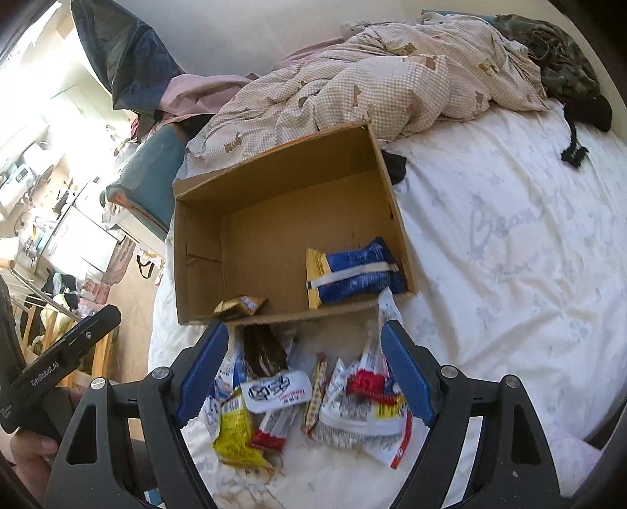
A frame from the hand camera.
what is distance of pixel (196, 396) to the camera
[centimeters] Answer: 7.3 cm
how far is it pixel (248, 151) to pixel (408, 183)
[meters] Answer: 0.449 m
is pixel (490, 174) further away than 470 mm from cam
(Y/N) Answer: N
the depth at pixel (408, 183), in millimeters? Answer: 341 mm
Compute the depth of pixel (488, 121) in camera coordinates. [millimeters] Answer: 325 mm
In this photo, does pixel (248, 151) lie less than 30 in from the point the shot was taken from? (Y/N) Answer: Y
